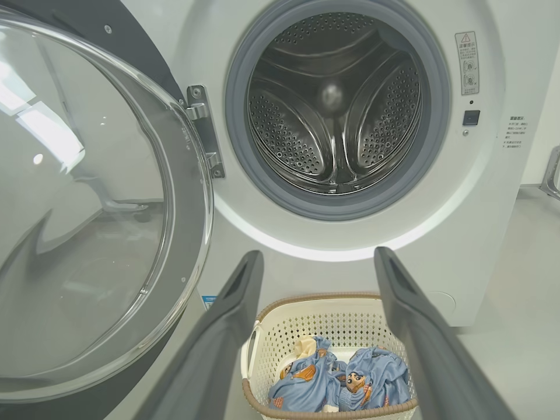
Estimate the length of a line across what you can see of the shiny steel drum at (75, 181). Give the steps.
Real size ≈ 26.0 cm
Edges: (75, 38), (75, 391)
Size in pixels = 391 − 38 = 353 px
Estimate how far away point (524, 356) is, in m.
0.597
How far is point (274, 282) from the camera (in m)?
0.580
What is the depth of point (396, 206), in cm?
50.9
